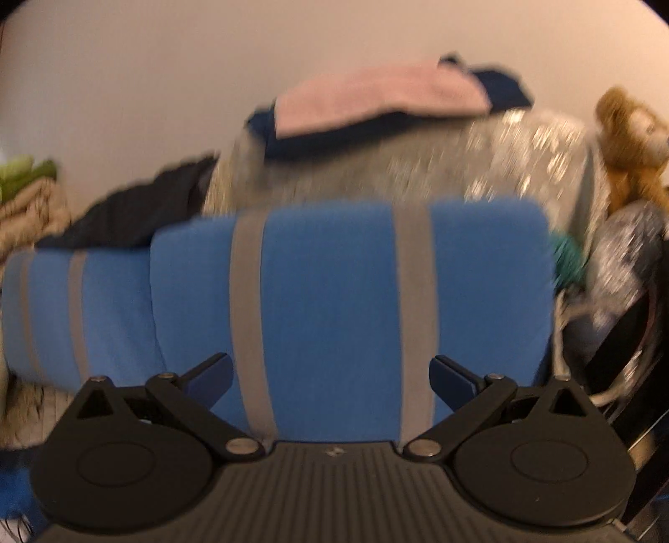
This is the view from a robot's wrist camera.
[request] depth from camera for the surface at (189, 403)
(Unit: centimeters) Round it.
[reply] 7 cm
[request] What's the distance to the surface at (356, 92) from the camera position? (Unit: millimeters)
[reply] 365 mm
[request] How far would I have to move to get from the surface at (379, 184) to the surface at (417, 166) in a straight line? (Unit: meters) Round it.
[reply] 0.06 m
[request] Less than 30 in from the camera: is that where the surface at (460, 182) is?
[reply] yes
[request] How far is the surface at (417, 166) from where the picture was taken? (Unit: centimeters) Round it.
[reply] 42 cm
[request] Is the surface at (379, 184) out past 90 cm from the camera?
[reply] no
